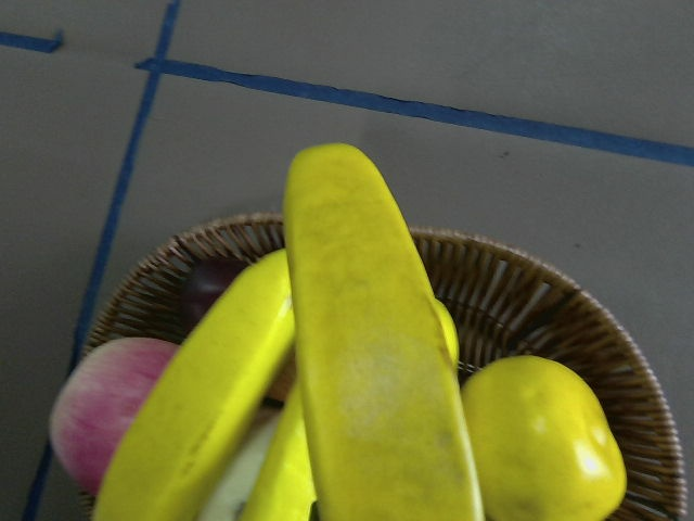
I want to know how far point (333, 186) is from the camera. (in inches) approximately 4.2 in
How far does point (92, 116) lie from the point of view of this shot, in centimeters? approximately 35.9 cm
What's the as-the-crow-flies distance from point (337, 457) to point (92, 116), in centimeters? approximately 36.6 cm
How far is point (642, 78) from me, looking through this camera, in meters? approximately 0.279 m
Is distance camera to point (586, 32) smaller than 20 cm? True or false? false
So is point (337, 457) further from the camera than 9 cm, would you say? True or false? false
